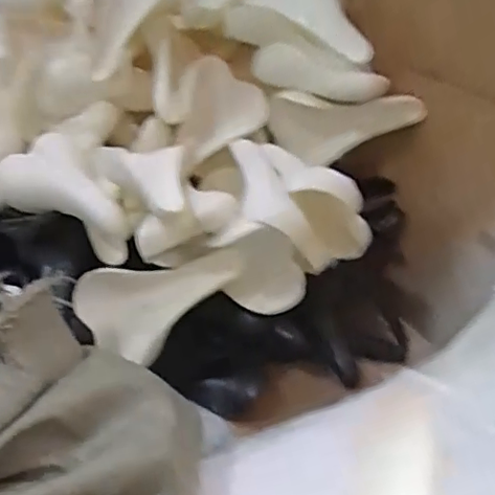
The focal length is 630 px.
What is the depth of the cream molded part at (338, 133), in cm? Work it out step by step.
Edge pixels: (269, 113), (425, 117)
Real span ≈ 27.5 cm
Span in the image = √((425 - 269)² + (117 - 113)²) = 156 px
Depth = focal length · real span / span in the image = 630 · 27.5 / 156 = 111.1 cm
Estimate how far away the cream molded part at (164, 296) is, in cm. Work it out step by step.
Edge pixels: (88, 327), (303, 273)
Real span ≈ 33.0 cm
Span in the image = √((303 - 88)² + (327 - 273)²) = 222 px
Depth = focal length · real span / span in the image = 630 · 33.0 / 222 = 93.6 cm
